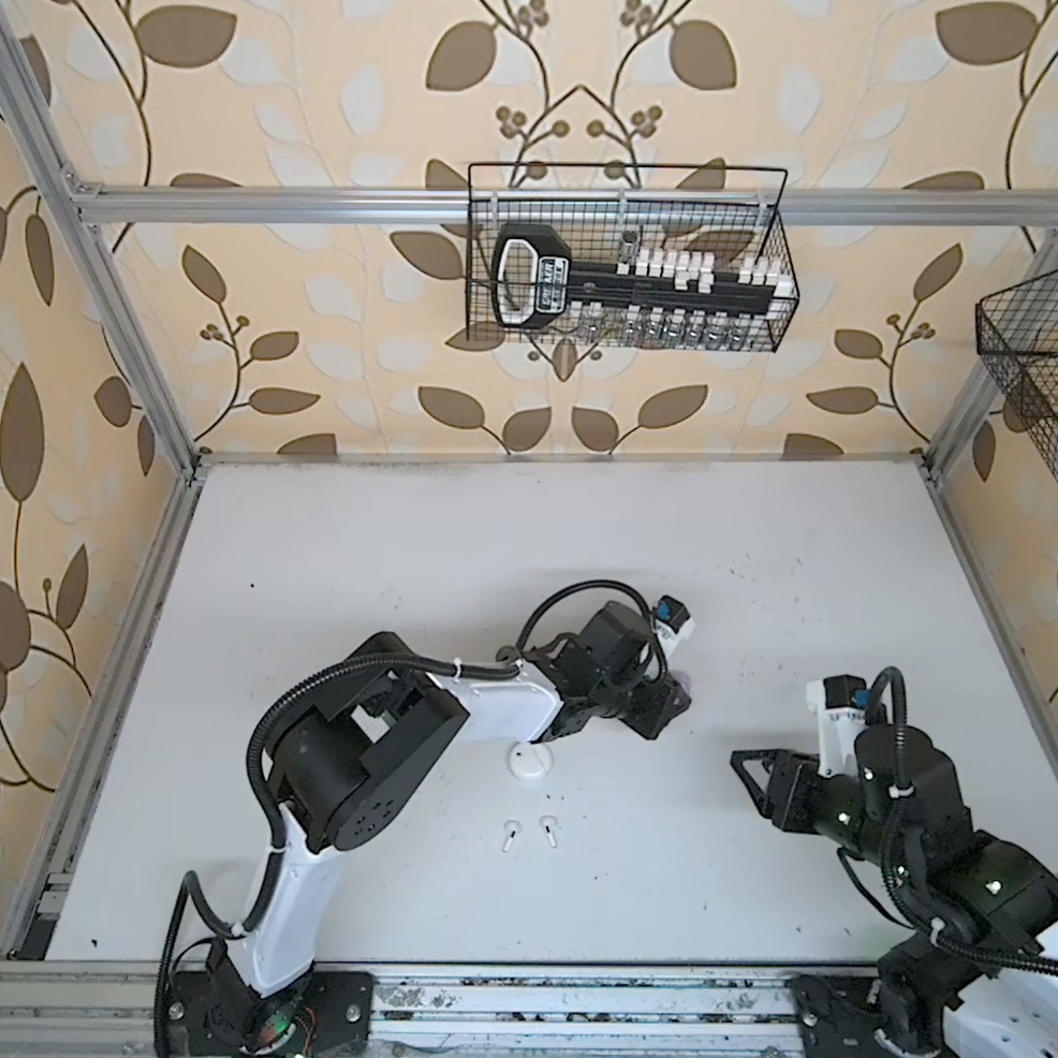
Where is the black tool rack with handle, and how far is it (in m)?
(537, 279), 0.847 m
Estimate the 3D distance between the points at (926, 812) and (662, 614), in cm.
32.9
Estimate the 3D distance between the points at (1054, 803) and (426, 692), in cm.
76.3
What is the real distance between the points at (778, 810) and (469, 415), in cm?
72.9
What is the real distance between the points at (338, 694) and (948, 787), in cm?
45.4
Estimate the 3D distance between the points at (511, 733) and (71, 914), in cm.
53.3
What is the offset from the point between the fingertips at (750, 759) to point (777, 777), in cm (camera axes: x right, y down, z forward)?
-0.2, -0.8, -8.7
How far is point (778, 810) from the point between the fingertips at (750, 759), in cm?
10.8
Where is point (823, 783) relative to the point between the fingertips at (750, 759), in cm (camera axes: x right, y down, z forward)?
3.4, -0.7, -10.3
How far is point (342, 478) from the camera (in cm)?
121.7
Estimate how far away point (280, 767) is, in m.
0.55
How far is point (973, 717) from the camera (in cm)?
94.9
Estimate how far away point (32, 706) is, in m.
0.88
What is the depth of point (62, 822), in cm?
92.6
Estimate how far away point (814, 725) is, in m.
0.72
